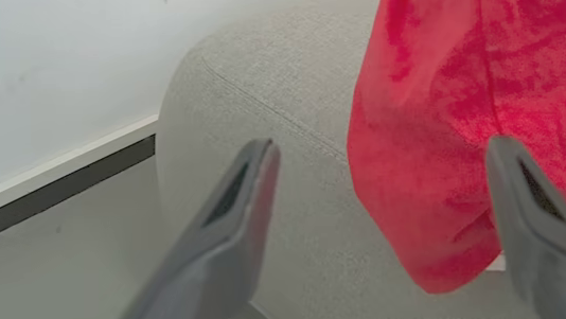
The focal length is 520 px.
is the camera less than 0.06m away from the surface at 184,282
Answer:
no
From the camera's viewpoint, is the surface at 311,53 closer in than the surface at 435,70?
Answer:
no
Distance from the surface at 197,23 to the surface at 311,53? Answer in m. Just the number.
Answer:
0.37
distance from camera to the surface at 325,85? Answer in m. Just the number.
Answer:
0.45
Can you measure the surface at 392,135 to the surface at 184,282? Answer in m. Just the number.
Answer:
0.16
Camera distance of the surface at 392,135? Answer in m. Just the number.
Answer:
0.22
Find which of the surface at 479,42 and the surface at 197,23 lies farther from the camera.
Answer:
surface at 197,23
